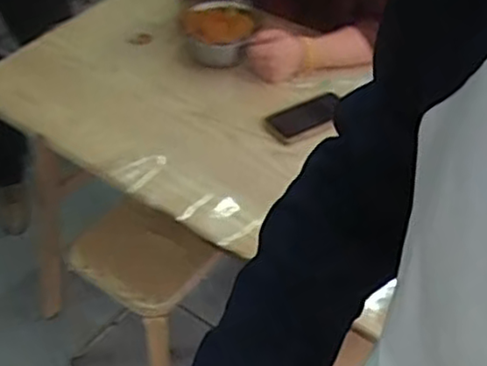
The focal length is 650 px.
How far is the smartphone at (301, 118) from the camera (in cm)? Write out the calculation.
Edges: (267, 131), (340, 98)
Real size across the line of sight ≈ 14.6 cm
Size in the image = √((340 - 267)² + (131 - 98)²) = 80 px
Distance from the camera = focal length × real size / size in the image = 650 × 14.6 / 80 = 118.6 cm
